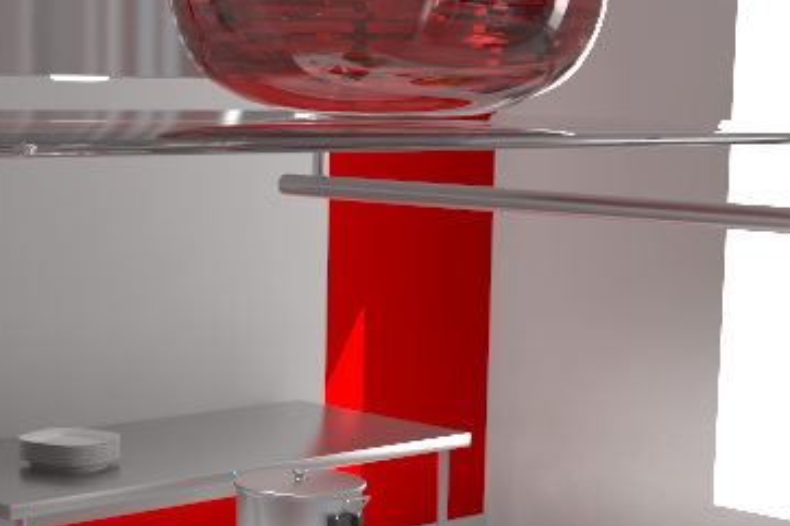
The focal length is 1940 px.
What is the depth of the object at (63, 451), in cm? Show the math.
Edges: (20, 452), (120, 453)
Physical size ≈ 25.3 cm
Size in pixels = √((120 − 20)² + (453 − 452)²) = 100 px
Distance = focal length × physical size ÷ size in pixels = 1940 × 25.3 ÷ 100 = 490.8 cm
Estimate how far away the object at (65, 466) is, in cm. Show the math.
Edges: (23, 466), (119, 466)
Physical size ≈ 24.4 cm
Size in pixels = 119 − 23 = 96 px
Distance = focal length × physical size ÷ size in pixels = 1940 × 24.4 ÷ 96 = 493.1 cm
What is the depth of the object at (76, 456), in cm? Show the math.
Edges: (22, 456), (120, 458)
Physical size ≈ 25.0 cm
Size in pixels = √((120 − 22)² + (458 − 456)²) = 98 px
Distance = focal length × physical size ÷ size in pixels = 1940 × 25.0 ÷ 98 = 494.9 cm
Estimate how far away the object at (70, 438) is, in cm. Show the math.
Edges: (19, 437), (120, 437)
Physical size ≈ 25.5 cm
Size in pixels = 120 − 19 = 101 px
Distance = focal length × physical size ÷ size in pixels = 1940 × 25.5 ÷ 101 = 489.8 cm
